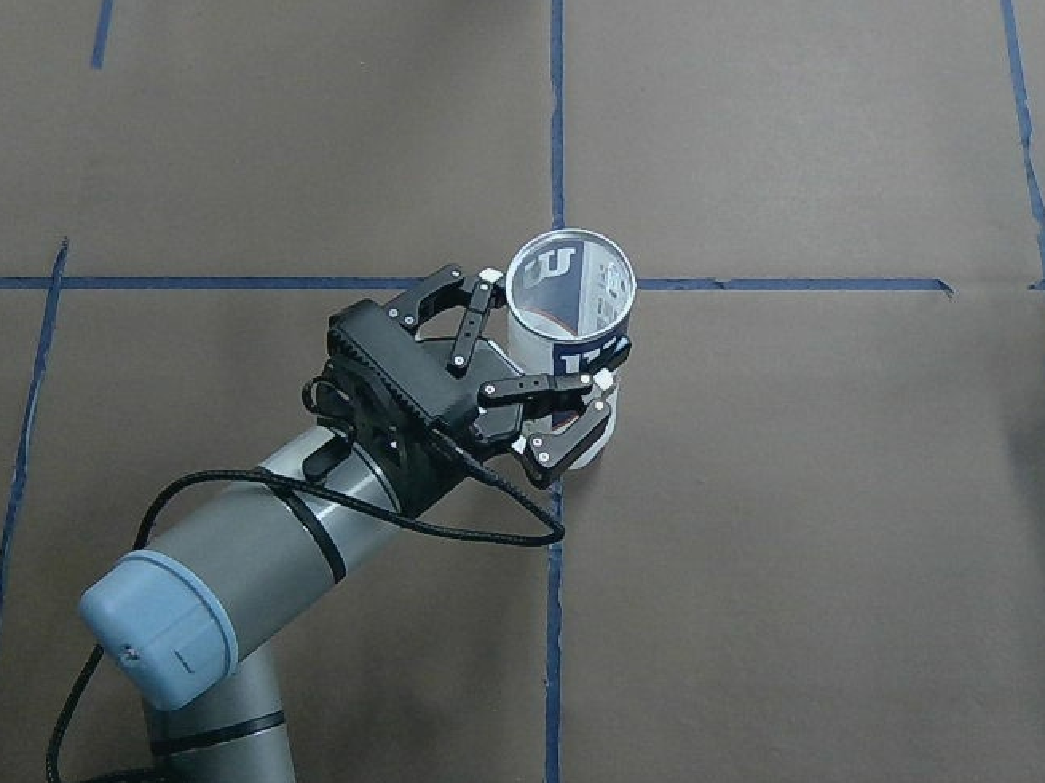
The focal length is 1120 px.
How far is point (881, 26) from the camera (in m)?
0.988
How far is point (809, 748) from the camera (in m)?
0.772
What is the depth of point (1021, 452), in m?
0.854
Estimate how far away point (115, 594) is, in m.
0.525
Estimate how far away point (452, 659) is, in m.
0.793
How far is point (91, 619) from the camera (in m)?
0.527
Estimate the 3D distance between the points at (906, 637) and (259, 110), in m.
0.676
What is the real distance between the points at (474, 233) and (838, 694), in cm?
45.6
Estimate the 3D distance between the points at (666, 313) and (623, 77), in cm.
23.0
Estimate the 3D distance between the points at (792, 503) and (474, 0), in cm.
52.9
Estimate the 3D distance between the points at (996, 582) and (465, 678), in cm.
39.2
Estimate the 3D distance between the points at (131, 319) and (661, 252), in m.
0.426
